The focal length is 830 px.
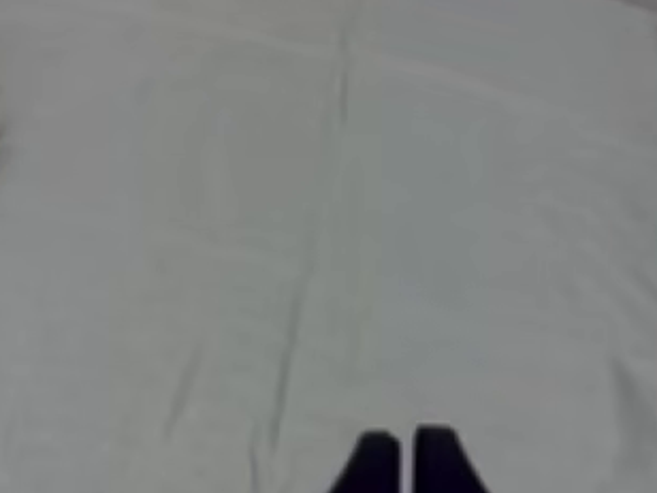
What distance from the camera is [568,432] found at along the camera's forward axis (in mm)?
316

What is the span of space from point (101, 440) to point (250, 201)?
141 mm

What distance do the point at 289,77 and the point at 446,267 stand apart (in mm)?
154

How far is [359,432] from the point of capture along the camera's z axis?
0.986 feet

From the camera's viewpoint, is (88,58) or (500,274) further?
(88,58)

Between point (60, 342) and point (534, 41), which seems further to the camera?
point (534, 41)

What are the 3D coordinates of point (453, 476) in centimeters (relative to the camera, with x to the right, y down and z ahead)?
(1.4, 2.6, 8.9)

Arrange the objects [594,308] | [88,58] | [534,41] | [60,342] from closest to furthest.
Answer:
1. [60,342]
2. [594,308]
3. [88,58]
4. [534,41]

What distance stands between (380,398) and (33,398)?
133 mm

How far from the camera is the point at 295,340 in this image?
329mm

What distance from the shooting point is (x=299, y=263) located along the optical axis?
1.180 ft

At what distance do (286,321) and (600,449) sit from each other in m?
0.14

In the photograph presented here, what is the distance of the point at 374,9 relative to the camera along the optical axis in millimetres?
521

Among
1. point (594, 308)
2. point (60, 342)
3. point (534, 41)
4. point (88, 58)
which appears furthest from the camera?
point (534, 41)

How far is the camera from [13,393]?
292mm

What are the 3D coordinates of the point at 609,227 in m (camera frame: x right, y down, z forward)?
(0.144, -0.010, 0.412)

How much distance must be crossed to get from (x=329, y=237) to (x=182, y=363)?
95mm

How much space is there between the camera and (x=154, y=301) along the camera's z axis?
33.4 cm

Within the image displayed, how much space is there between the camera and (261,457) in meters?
0.29

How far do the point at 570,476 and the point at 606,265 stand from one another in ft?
0.41

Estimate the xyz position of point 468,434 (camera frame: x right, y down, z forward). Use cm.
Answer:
(5.3, 7.2, 30.8)

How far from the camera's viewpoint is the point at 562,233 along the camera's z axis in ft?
1.31

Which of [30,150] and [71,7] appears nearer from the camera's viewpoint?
[30,150]
